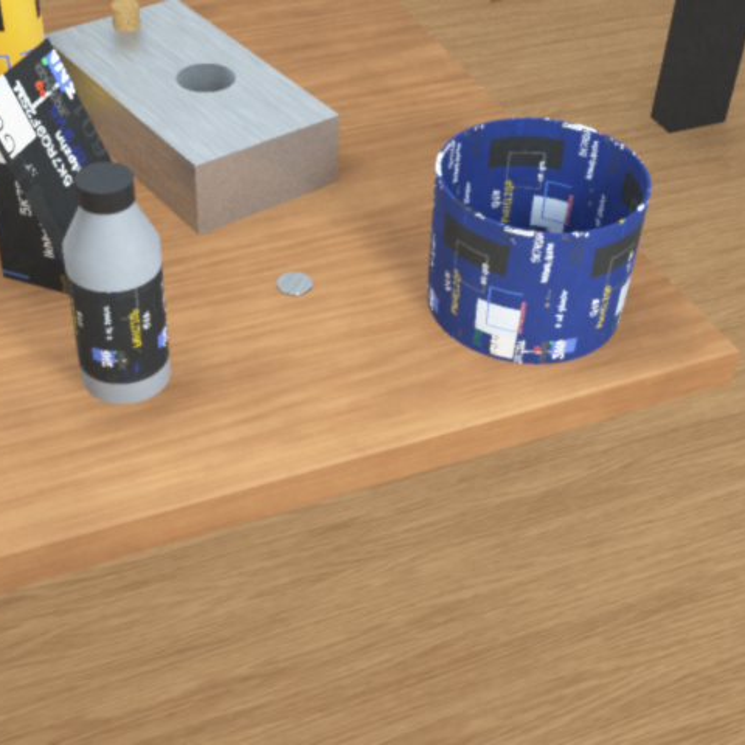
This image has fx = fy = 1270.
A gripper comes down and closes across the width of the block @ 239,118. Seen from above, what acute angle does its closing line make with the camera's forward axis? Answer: 52 degrees
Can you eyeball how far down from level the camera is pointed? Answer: 41 degrees
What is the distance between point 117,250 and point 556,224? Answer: 0.313 m
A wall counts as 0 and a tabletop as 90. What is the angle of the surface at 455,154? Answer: 0 degrees
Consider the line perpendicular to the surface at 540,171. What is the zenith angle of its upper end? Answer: 89 degrees
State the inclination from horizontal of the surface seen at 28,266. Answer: 90 degrees
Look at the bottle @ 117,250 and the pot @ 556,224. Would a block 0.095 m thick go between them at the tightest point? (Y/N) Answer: Y
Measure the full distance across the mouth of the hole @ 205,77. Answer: 0.042 m
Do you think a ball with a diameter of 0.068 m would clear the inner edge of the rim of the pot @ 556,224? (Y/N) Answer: Y
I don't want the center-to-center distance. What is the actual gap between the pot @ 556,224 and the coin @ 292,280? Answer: 0.073 m
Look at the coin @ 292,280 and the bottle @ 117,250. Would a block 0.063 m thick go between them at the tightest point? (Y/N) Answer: Y
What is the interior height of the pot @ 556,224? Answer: 0.090 m
